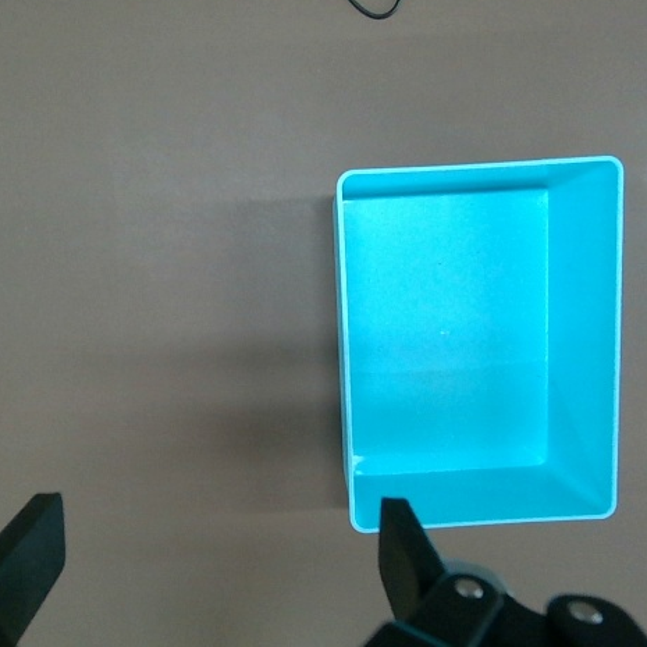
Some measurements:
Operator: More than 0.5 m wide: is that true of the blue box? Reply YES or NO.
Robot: NO
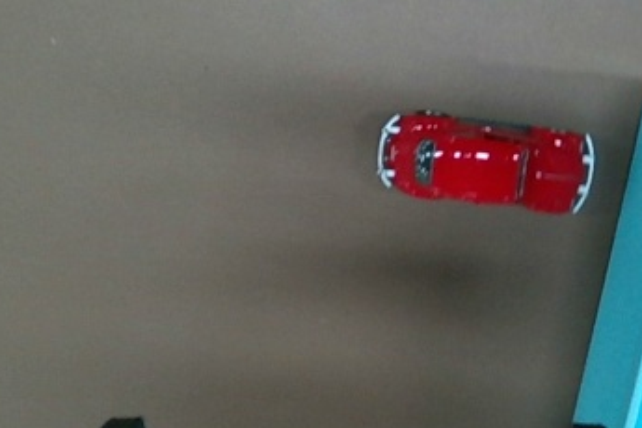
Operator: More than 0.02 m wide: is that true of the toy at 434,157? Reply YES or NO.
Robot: YES
